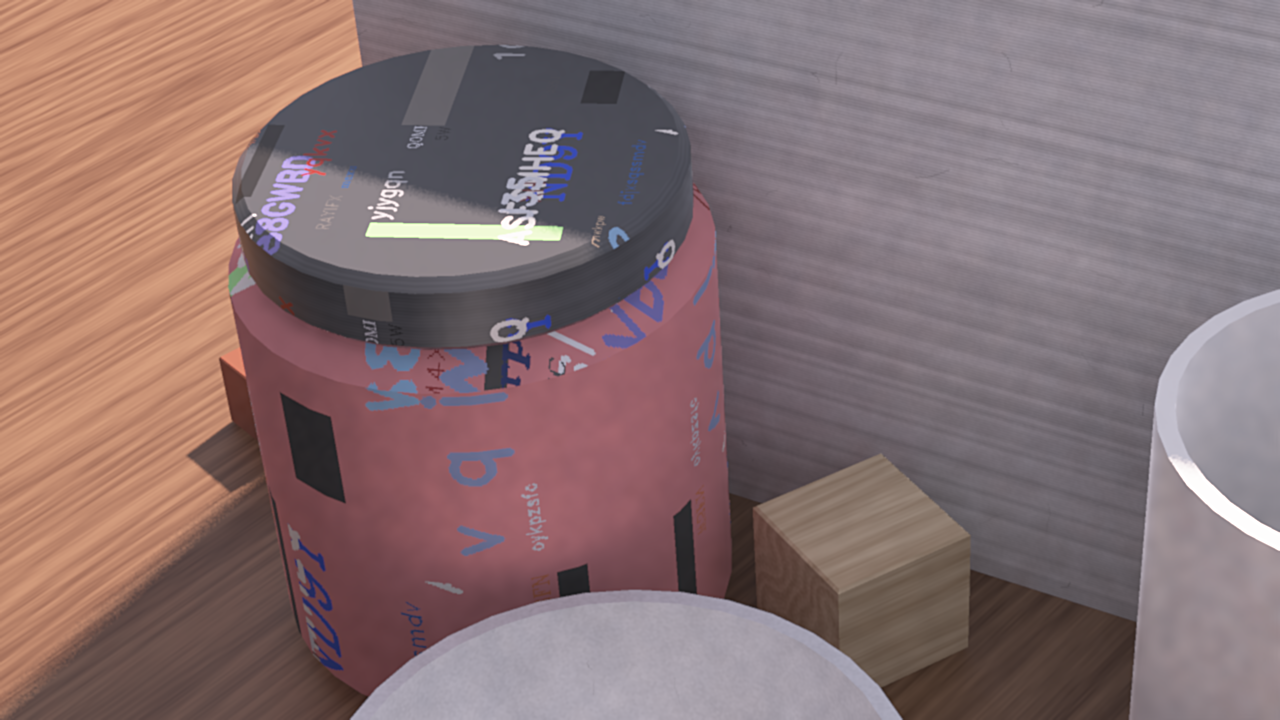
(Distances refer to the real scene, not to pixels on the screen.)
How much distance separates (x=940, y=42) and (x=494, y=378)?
0.10 metres

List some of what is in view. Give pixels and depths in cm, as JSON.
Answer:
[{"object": "jar", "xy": [479, 347], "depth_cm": 40.6}]

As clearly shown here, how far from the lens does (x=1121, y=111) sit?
16.04 inches

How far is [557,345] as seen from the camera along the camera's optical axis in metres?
0.41

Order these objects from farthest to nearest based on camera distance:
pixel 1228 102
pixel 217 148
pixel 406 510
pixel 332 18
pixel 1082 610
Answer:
pixel 332 18, pixel 217 148, pixel 1082 610, pixel 406 510, pixel 1228 102

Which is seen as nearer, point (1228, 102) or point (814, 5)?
point (1228, 102)

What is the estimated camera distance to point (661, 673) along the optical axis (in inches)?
16.84

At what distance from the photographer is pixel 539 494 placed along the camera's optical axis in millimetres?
420

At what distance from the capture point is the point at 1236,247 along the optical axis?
1.347 ft

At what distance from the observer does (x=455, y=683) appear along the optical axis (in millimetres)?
418

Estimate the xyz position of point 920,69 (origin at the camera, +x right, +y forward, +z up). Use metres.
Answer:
(0.049, 0.424, 0.051)

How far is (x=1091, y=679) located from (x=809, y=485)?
0.212 ft

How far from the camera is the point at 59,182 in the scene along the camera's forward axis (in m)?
0.63

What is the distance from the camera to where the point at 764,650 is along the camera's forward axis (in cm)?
41.8

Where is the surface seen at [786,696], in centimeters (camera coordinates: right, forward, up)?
(2.5, 41.8, -5.8)

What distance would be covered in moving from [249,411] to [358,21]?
0.308 ft

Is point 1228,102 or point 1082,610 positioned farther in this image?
point 1082,610

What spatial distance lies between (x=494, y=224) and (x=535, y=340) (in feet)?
0.07
